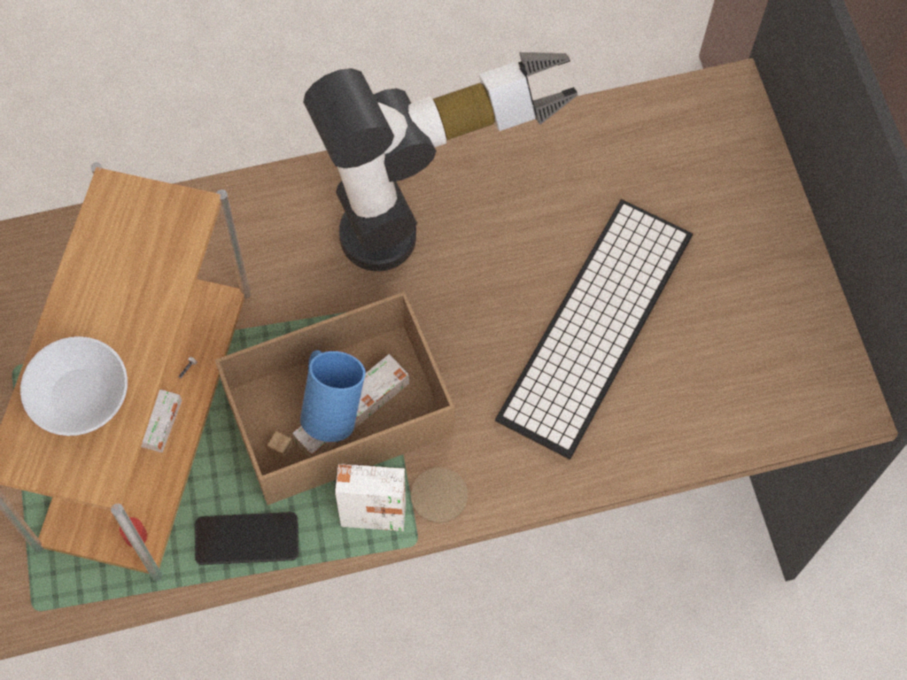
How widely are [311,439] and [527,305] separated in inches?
16.17

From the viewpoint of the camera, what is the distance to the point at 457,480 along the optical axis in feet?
7.959

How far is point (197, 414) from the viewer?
244.8 cm

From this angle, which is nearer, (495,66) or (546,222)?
(546,222)

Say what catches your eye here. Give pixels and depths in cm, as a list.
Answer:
- phone (246,538): 238.1 cm
- mug (331,396): 230.8 cm

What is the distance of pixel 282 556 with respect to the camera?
237.1cm

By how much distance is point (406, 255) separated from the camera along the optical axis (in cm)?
255.7

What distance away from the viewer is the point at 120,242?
2.208 metres

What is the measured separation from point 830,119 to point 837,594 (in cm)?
118.4

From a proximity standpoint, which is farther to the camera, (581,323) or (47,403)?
(581,323)

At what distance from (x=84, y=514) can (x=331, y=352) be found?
44.0 cm

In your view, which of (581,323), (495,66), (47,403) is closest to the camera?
(47,403)

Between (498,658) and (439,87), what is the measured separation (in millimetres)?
1320

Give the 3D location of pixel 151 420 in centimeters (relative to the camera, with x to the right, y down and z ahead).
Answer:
(-45.3, 12.0, 241.6)

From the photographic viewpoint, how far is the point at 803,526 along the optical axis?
10.013ft

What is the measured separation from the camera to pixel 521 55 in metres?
2.356

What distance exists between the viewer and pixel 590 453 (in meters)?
2.451

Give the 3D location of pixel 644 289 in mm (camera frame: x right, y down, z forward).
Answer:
(301, -79, 2541)
